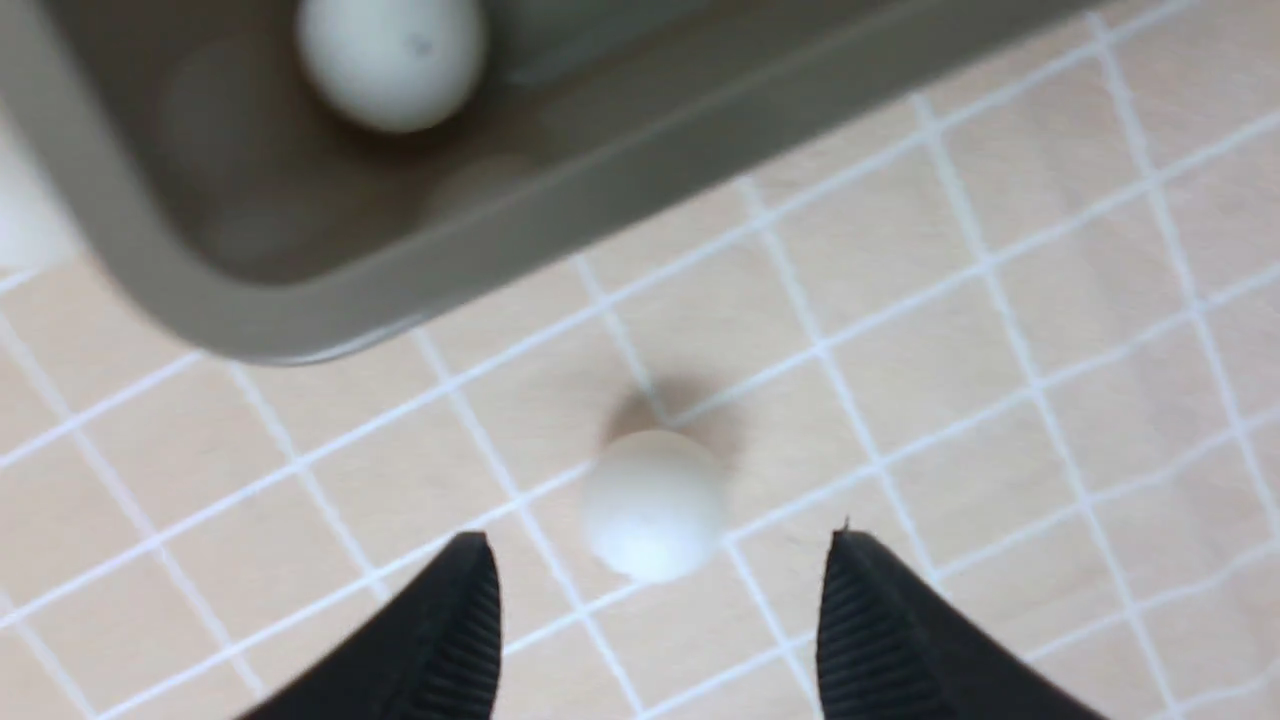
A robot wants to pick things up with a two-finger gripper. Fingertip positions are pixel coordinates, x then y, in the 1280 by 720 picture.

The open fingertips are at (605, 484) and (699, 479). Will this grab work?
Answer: No

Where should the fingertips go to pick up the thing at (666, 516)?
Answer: [[544, 491], [760, 472]]

